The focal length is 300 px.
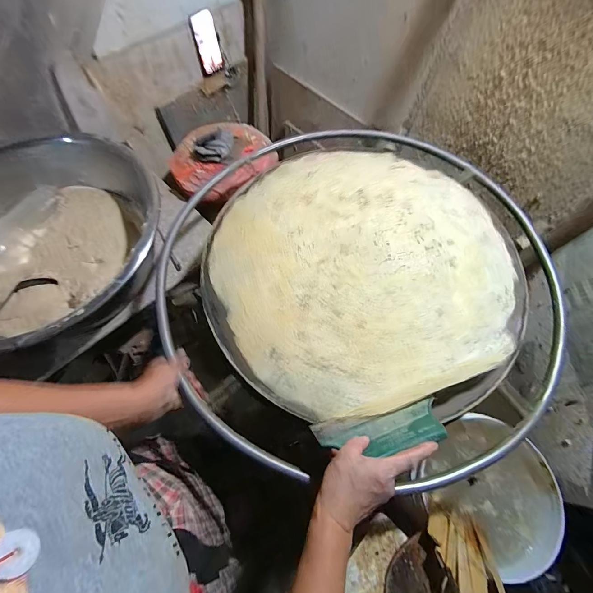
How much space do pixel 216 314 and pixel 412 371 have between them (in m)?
0.368

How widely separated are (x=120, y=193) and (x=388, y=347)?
2.892 ft

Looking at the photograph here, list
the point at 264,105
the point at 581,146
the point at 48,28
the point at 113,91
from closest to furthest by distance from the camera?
the point at 581,146 → the point at 48,28 → the point at 113,91 → the point at 264,105

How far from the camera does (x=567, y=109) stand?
2.086 feet

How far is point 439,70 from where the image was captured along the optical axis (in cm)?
74.5

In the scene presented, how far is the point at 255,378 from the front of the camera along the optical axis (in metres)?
0.508

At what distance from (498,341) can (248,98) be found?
1231 millimetres

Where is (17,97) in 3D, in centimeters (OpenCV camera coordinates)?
(-69.6, -49.7, 75.2)

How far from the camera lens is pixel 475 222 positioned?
0.641m

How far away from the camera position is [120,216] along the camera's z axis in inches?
34.38

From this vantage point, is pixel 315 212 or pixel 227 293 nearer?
pixel 227 293

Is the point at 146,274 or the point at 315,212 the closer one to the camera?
the point at 315,212

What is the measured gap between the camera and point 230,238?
0.625 m

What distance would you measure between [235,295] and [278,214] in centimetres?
20.9

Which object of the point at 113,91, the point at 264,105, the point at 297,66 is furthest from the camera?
the point at 264,105

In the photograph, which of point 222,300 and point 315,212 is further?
point 315,212

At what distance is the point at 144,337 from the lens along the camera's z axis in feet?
3.254

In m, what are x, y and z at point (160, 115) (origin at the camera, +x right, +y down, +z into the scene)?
(-0.471, -0.628, 1.038)

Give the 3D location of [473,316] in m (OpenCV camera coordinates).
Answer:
(0.336, 0.038, 0.555)

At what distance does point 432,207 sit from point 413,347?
33.2 centimetres

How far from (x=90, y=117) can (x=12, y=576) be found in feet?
3.368

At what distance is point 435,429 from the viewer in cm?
38.4

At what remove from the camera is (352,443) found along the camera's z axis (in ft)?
1.263
